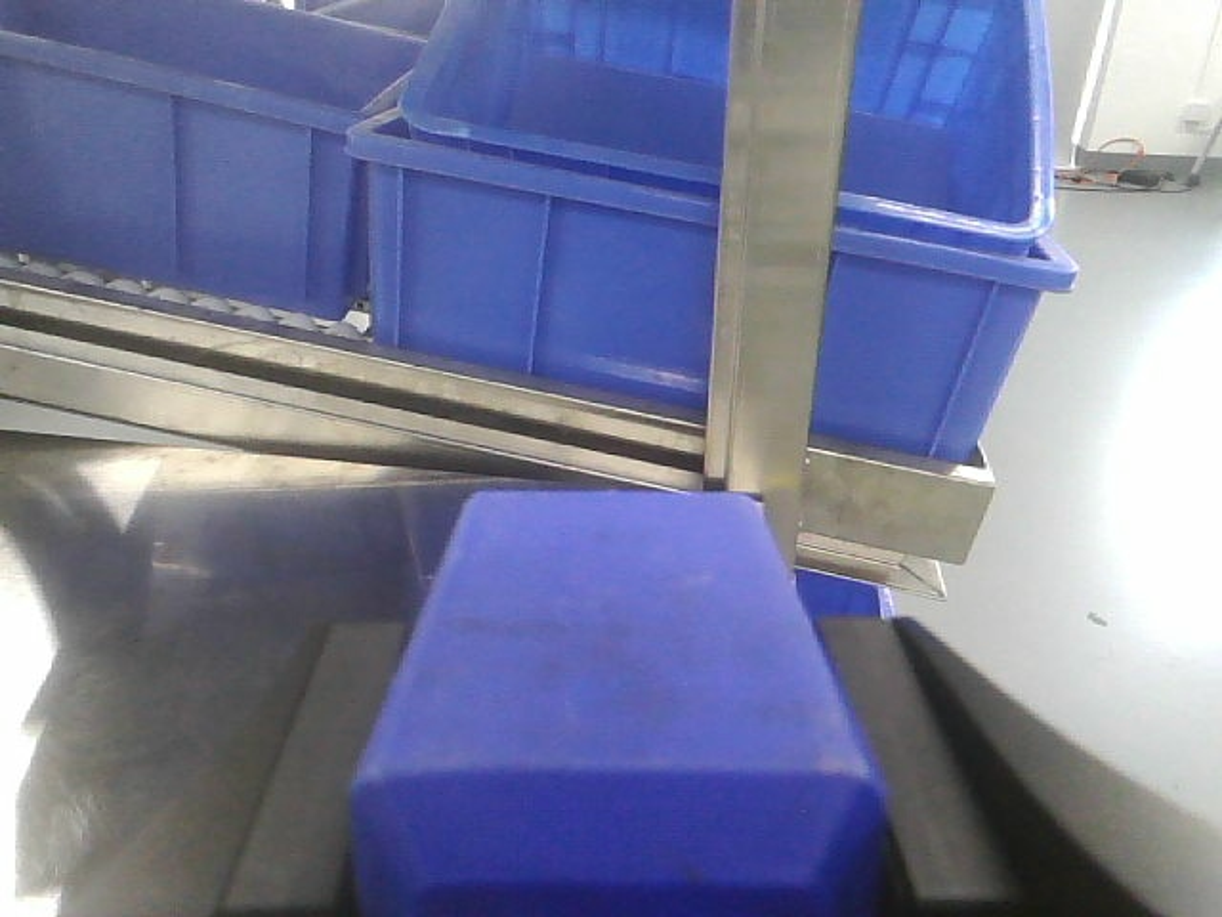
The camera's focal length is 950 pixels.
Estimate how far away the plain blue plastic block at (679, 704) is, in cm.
8.1
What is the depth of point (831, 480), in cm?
64.7
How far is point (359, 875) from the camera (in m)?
0.075
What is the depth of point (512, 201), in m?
0.625
